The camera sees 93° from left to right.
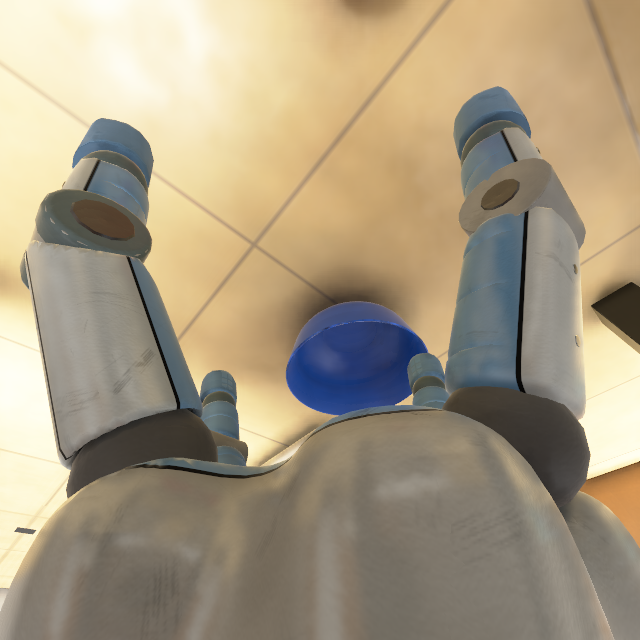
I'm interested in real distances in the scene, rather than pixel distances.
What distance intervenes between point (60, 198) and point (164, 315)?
0.033m

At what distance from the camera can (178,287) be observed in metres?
0.385

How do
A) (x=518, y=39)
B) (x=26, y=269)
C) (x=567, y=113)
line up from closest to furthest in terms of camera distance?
1. (x=26, y=269)
2. (x=518, y=39)
3. (x=567, y=113)

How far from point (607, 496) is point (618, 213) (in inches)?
33.43

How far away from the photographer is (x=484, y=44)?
0.829 feet

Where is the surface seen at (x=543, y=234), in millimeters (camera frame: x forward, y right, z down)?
(60, 44, -17)

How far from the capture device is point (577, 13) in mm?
244

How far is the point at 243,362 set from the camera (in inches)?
18.79

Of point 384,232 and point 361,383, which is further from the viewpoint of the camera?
point 361,383

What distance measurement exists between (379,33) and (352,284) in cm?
23.9

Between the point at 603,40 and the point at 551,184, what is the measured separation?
1.119 feet

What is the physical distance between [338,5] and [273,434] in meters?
0.619

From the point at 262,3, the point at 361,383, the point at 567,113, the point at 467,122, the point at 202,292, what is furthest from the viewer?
the point at 361,383

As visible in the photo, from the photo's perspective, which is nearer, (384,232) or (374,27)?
(374,27)

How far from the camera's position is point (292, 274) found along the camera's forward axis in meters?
0.382

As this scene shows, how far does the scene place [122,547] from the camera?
0.034m

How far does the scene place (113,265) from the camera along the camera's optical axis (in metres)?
0.062

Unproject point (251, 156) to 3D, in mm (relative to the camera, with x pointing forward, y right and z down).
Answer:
(296, -67, -160)

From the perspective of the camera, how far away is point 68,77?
25.2 cm

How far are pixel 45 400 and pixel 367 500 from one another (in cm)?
68.0

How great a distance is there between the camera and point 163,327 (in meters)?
0.062

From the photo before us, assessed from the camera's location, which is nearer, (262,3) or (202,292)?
(262,3)

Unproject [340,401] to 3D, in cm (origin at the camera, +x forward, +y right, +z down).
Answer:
(44.6, 3.0, 12.0)
